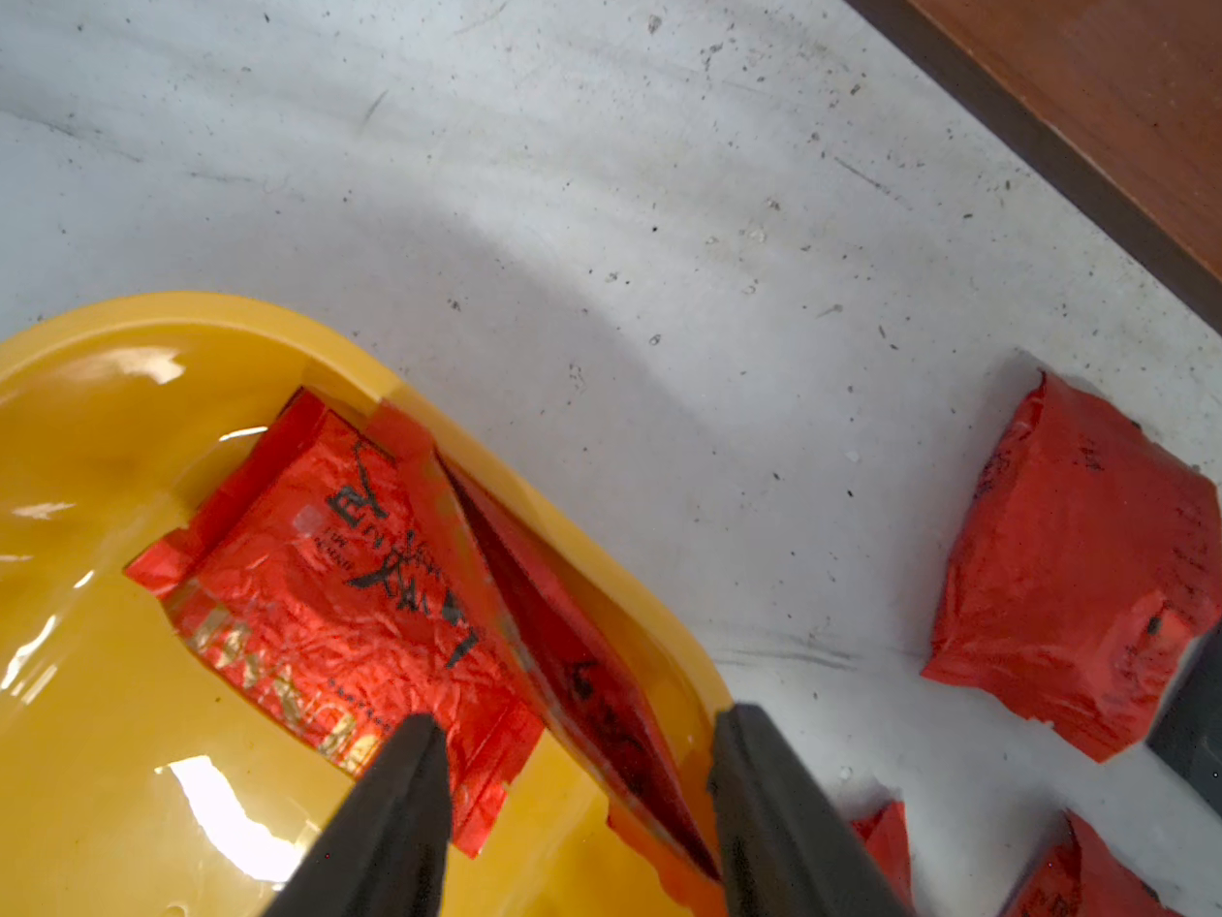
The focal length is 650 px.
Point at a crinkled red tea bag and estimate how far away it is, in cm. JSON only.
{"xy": [1083, 577], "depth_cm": 17.3}
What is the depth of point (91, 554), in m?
0.156
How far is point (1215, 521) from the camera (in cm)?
18.0
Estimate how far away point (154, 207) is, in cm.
17.5
